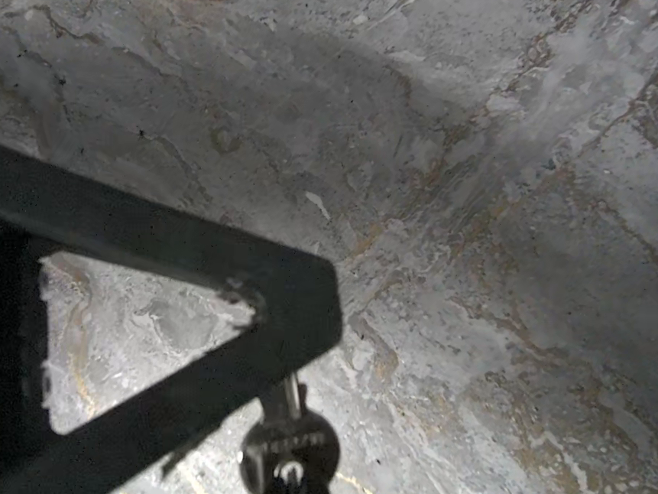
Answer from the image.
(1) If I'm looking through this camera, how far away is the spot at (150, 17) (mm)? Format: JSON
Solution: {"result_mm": 234}
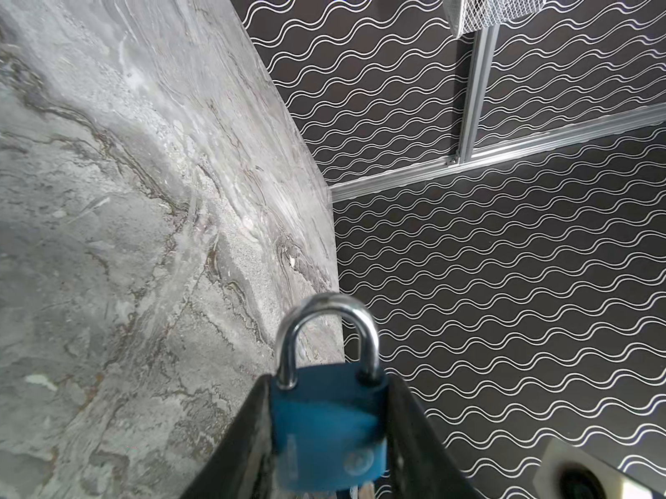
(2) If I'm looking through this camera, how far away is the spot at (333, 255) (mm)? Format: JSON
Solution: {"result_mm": 732}
